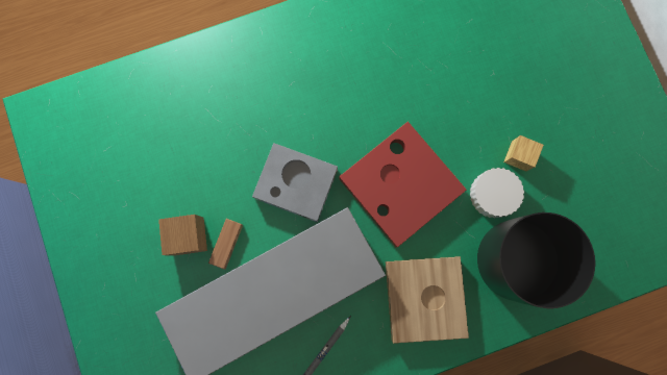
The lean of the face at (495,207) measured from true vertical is 90 deg.
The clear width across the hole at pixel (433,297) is 2.9 centimetres.
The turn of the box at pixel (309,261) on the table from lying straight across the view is 29 deg.
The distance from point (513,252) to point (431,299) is 11.7 centimetres.
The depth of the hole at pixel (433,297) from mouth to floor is 0.7 centimetres.
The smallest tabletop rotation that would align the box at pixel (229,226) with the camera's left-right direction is 70 deg.
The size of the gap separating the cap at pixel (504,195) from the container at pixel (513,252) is 0.6 centimetres.
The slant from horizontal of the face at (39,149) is 0 deg.
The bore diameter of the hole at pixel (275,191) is 1.3 centimetres.
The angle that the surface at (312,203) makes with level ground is 0 deg.
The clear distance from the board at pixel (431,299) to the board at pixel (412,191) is 1.6 centimetres.
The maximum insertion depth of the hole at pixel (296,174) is 1.1 centimetres.
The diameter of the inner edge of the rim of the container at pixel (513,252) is 9.8 centimetres.
